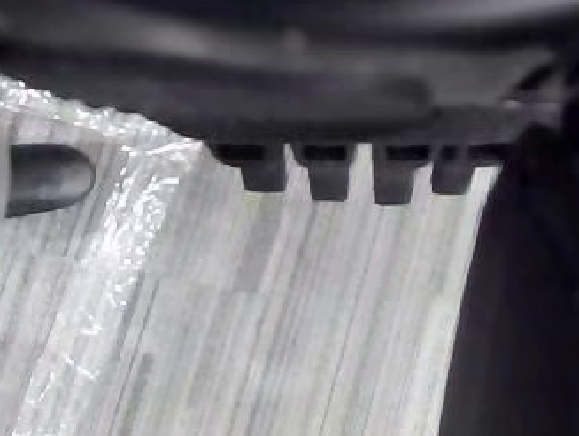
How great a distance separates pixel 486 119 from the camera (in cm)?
6.2

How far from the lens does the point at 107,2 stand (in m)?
0.05

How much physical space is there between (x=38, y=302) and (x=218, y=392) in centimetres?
24.0

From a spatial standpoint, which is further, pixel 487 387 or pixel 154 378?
pixel 154 378

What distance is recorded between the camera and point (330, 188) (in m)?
0.13

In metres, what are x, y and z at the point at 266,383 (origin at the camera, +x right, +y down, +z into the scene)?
(-0.028, 0.222, 0.729)

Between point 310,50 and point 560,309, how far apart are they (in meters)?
0.04

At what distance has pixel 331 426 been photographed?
2.574ft

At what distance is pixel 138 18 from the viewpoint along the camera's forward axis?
0.177 feet

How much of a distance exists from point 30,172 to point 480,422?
1.787ft

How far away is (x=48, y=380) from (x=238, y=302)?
0.704ft

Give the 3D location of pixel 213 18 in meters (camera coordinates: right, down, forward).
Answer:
(-0.007, -0.019, 0.053)

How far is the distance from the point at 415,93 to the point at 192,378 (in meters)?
0.68

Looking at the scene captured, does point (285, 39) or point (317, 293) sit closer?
point (285, 39)

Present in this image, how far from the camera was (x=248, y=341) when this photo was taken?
706 millimetres

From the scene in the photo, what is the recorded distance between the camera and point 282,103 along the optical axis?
0.06 m

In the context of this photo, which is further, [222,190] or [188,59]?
[222,190]

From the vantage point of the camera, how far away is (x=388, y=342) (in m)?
0.80

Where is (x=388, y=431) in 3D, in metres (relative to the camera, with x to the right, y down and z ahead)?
(0.158, 0.338, 0.834)

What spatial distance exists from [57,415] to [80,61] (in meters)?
0.66

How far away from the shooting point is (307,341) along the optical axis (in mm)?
742
